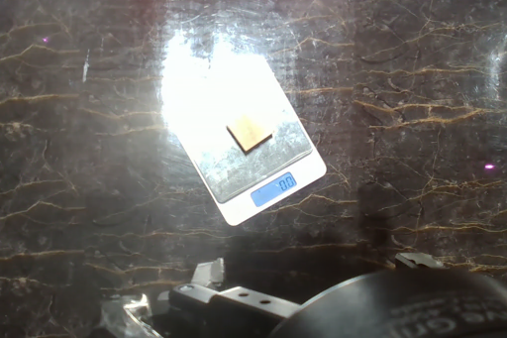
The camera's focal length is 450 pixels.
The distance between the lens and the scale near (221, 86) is 0.420 meters.
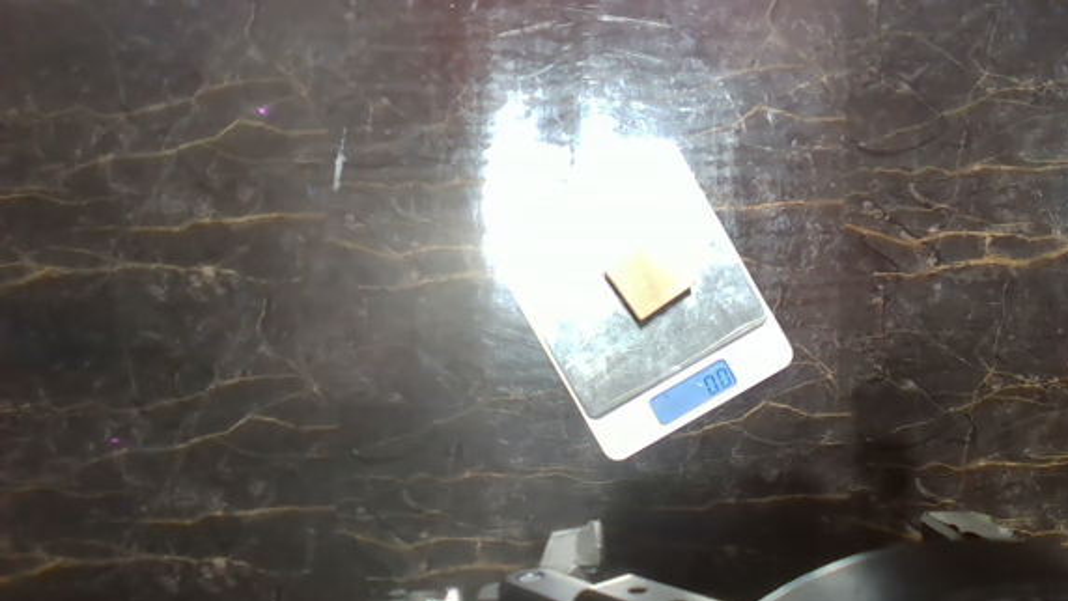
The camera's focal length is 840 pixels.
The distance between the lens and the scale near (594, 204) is 0.419 meters.
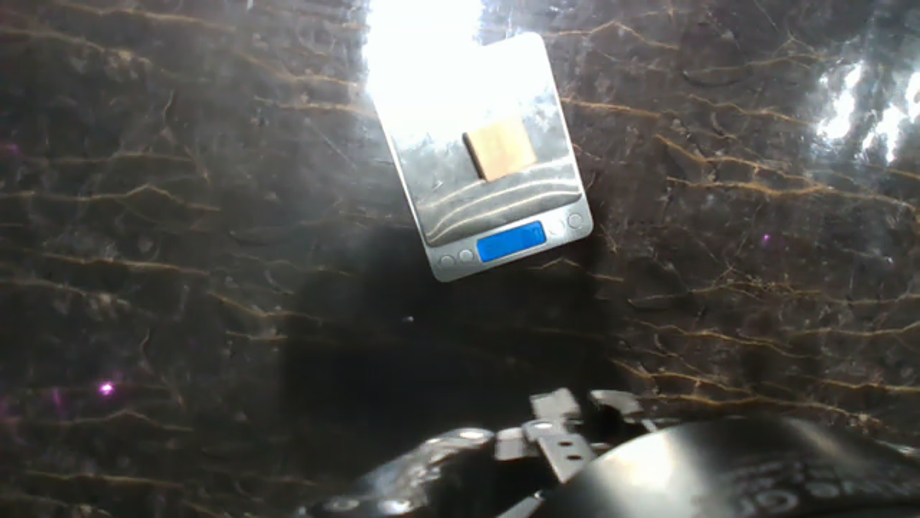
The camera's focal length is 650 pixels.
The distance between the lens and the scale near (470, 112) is 0.390 meters.
